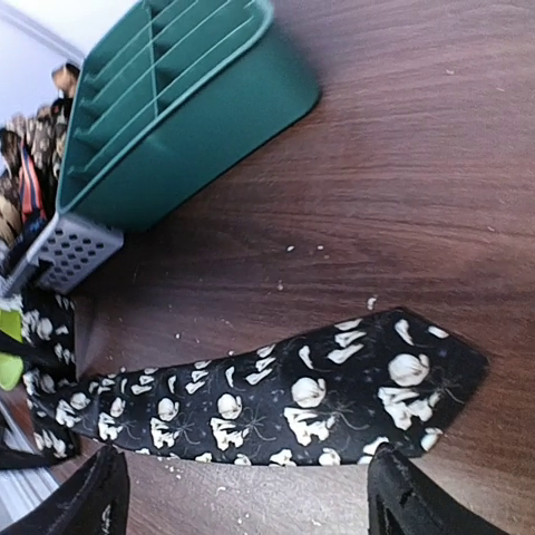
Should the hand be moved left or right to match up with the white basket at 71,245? Left, I think.
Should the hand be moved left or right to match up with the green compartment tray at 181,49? Left, I think.
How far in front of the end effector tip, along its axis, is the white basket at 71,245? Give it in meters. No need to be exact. 0.26 meters ahead.
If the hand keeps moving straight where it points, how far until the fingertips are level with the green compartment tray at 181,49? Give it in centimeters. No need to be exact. About 29 centimeters along the axis.
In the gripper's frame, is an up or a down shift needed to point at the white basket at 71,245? The gripper should go down.
